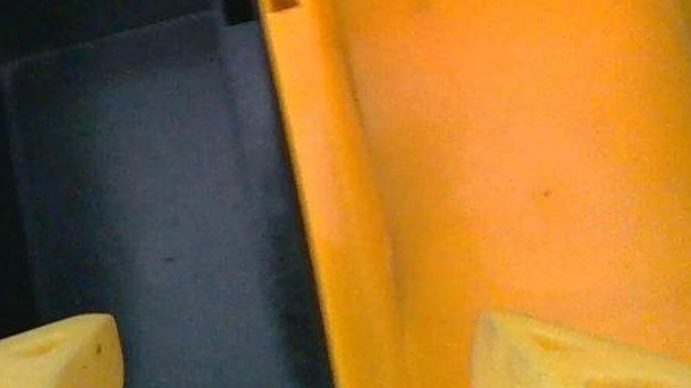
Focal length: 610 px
Question: Tell me if the tool tip is pointed at the yellow-orange bin at column 524, row 85 with no more than 30 mm of miss. Write 1 for yes and 0 for no.
Answer: 0

Question: What lateral offset separates the black bin at column 91, row 174 from the gripper's fingertips? No need to be exact.
Answer: Just about 68 mm to the left.

Question: Please estimate how far the black bin at column 91, row 174 lies ahead of the gripper tips along its pointing axis. No need to be exact.
Answer: About 108 mm.

